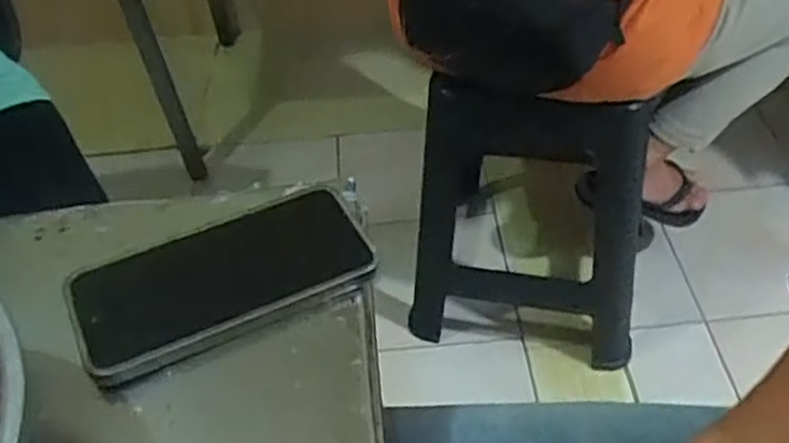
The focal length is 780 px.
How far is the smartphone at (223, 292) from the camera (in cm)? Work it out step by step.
Edge pixels: (79, 329), (357, 227)
True span across the view ≈ 17.0 cm
Apparent span = √((357 - 79)² + (329 - 227)²) = 296 px
Depth = focal length × true span / apparent span = 780 × 17.0 / 296 = 44.8 cm
